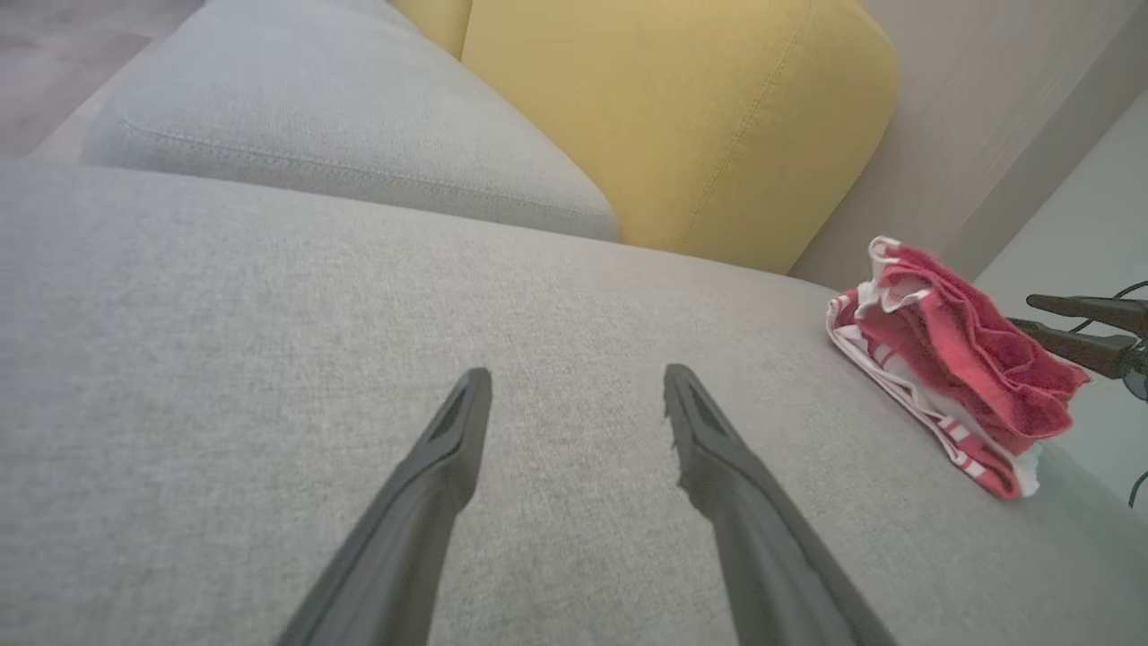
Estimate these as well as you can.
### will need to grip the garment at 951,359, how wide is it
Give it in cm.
About 8.3 centimetres

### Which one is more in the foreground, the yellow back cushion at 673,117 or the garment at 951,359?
The garment

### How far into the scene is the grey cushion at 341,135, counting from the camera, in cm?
About 41.2 centimetres

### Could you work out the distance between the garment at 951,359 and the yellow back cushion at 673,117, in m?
About 0.467 metres

